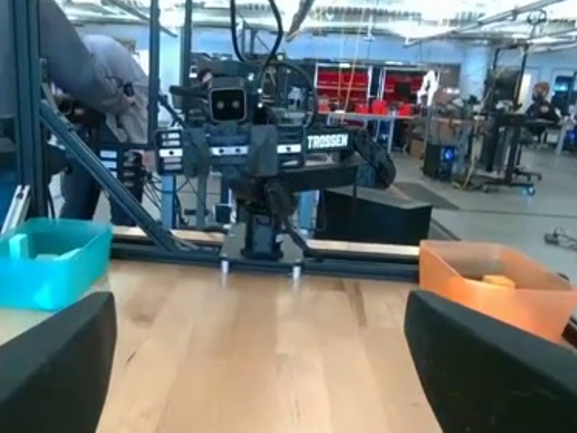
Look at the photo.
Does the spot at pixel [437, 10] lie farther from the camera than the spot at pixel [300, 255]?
Yes.
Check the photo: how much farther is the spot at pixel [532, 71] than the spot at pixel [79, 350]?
180.3 inches.
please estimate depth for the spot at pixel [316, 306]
24.8 inches.
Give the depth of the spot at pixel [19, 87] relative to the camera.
27.4 inches.
